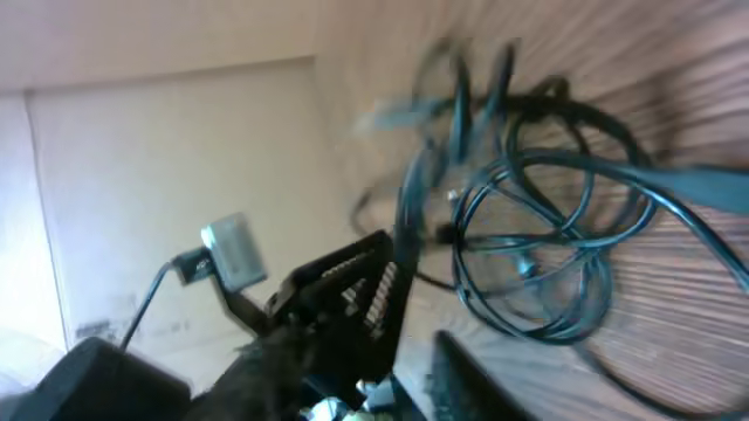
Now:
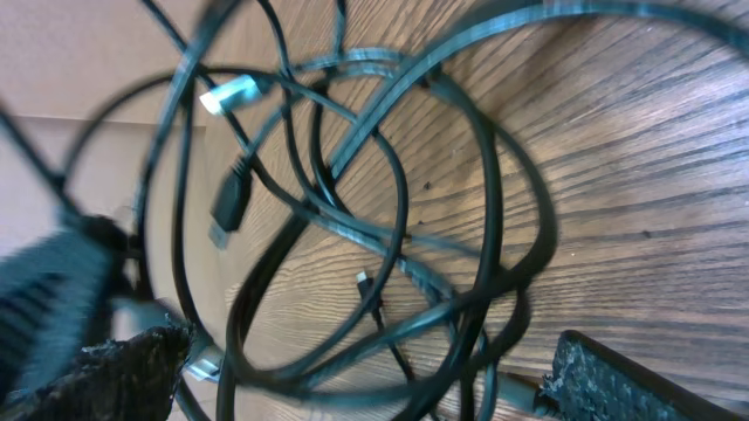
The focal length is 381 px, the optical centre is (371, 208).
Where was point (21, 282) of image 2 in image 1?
moved
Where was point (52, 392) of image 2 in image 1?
on the gripper
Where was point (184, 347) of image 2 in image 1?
on the gripper
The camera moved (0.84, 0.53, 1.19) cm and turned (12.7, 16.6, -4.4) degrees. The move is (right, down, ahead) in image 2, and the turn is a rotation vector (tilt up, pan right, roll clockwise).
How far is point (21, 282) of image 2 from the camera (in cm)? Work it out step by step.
Match in image 1: it moved, so can't triangulate
Depth by eye ≈ 11.3 cm
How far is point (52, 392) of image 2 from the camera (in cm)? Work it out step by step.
Match in image 1: it moves with the camera, so can't triangulate
Depth by eye ≈ 6.0 cm
